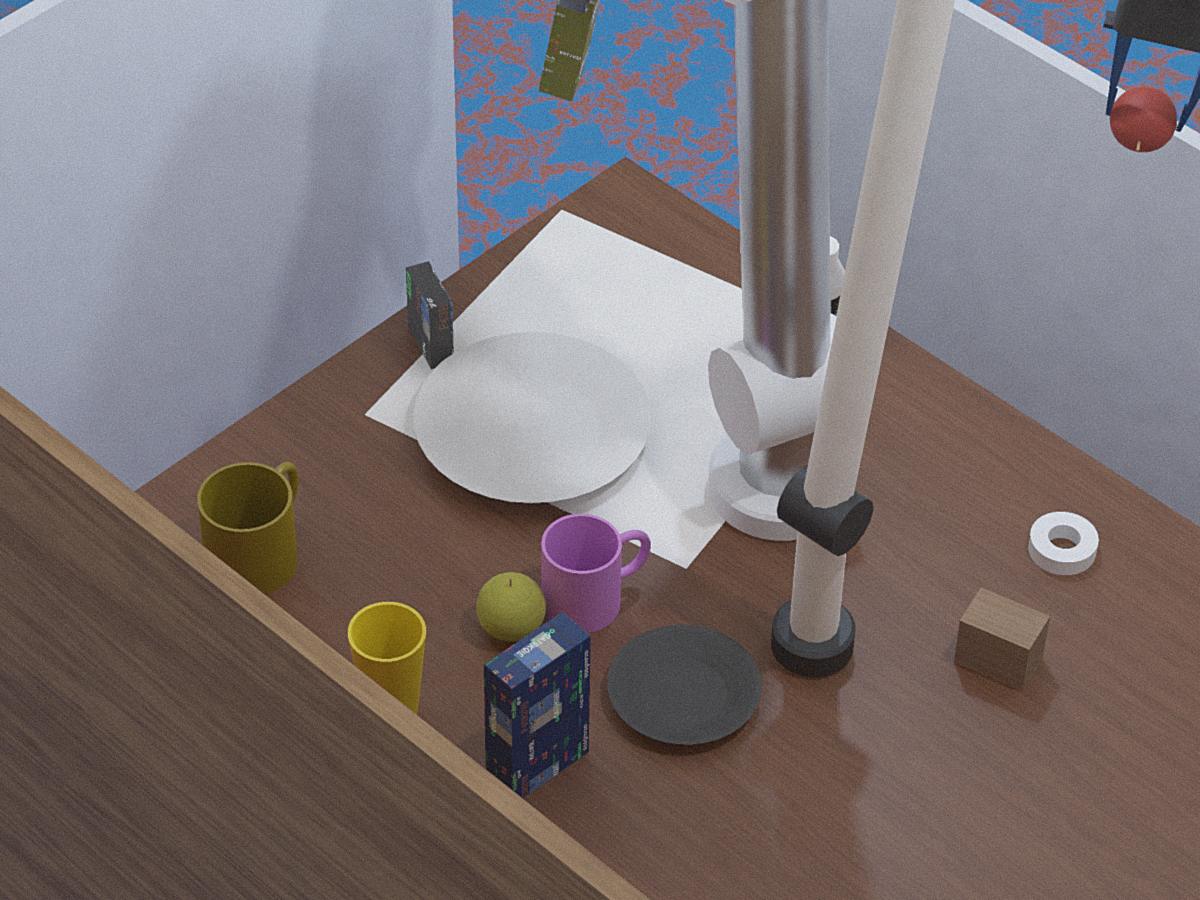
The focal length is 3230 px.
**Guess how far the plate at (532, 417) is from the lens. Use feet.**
10.7 ft.

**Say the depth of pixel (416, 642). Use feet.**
9.7 ft.

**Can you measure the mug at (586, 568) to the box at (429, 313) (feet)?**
1.1 ft.

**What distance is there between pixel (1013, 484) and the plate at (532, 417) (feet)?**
1.6 ft.

